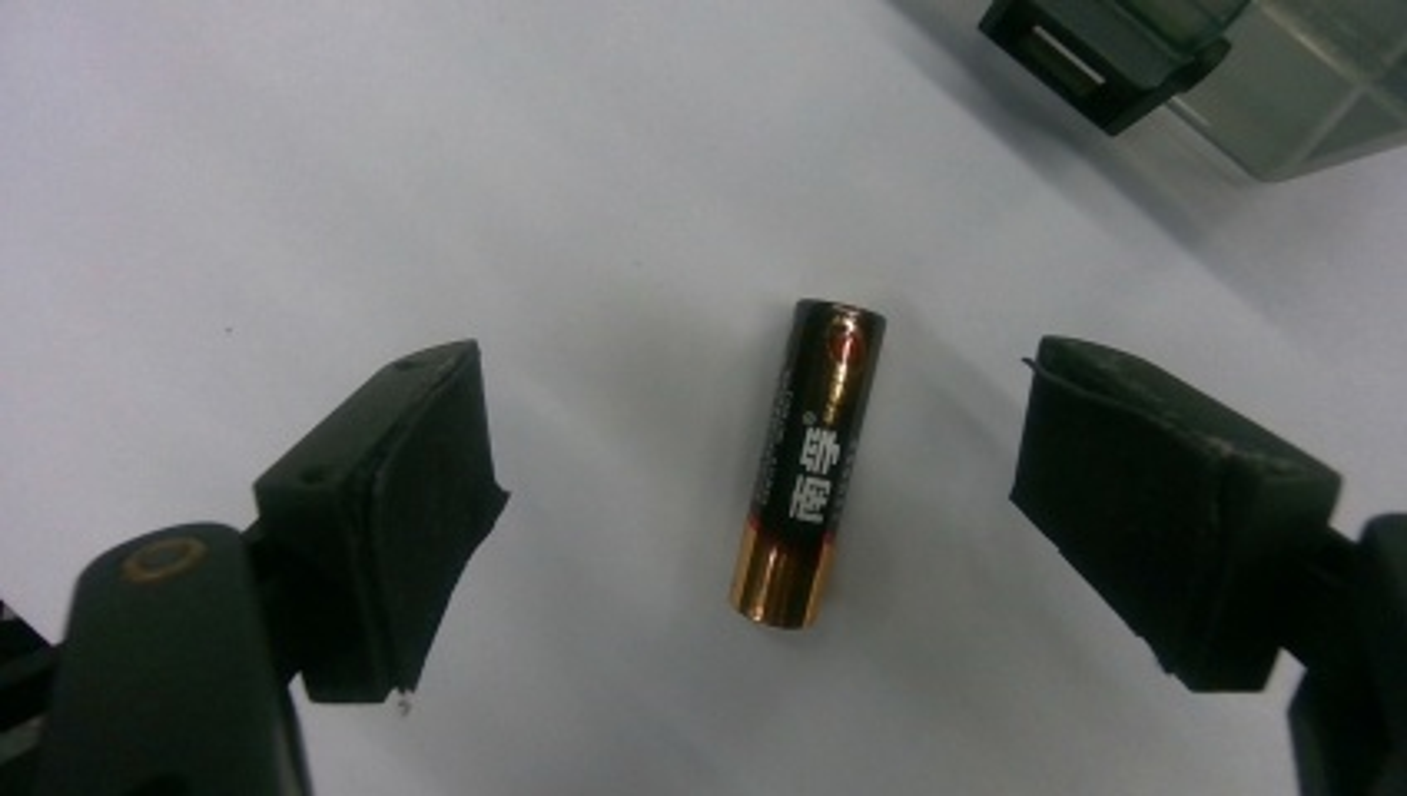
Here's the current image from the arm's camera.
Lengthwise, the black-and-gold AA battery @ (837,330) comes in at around 4.9 centimeters.
